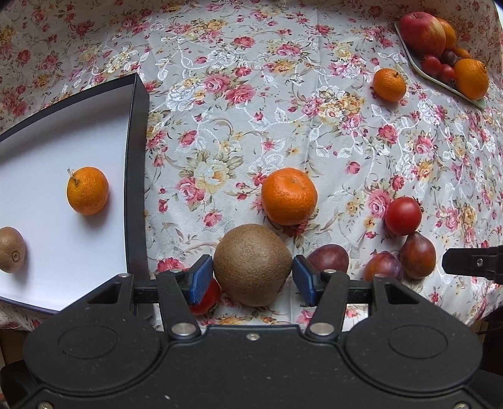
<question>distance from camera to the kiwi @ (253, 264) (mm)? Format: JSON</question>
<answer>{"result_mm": 147}</answer>
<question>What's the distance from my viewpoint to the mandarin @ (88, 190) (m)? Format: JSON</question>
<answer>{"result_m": 0.161}</answer>
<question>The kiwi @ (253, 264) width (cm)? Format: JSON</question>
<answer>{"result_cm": 5.2}</answer>
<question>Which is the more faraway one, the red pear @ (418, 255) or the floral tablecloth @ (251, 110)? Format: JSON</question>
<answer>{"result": "floral tablecloth"}</answer>
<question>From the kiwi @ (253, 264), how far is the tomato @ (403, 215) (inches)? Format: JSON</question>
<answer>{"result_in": 5.2}</answer>
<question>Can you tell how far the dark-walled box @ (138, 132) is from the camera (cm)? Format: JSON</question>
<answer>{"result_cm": 18.3}</answer>
